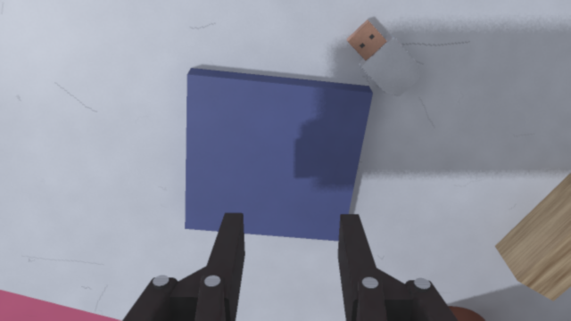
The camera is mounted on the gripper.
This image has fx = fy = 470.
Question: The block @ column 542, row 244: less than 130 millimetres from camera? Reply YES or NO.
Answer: NO

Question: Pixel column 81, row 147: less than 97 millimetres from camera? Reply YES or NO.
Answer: NO

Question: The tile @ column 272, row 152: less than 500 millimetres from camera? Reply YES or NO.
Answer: YES

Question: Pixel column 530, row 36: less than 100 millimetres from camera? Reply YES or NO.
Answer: NO

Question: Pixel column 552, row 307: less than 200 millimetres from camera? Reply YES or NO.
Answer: NO

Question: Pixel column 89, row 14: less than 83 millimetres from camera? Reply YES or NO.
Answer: NO

